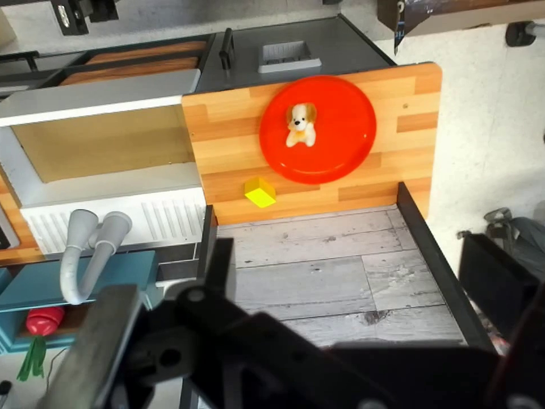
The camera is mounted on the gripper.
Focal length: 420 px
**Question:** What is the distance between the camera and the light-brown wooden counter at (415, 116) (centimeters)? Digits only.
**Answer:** 63

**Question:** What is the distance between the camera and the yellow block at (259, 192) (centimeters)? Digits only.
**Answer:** 70

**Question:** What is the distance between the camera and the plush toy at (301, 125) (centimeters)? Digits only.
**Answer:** 59

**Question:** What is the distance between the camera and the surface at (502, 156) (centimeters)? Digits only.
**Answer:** 134

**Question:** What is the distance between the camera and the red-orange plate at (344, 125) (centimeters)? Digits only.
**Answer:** 64

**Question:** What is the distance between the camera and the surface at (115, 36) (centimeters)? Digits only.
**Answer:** 111

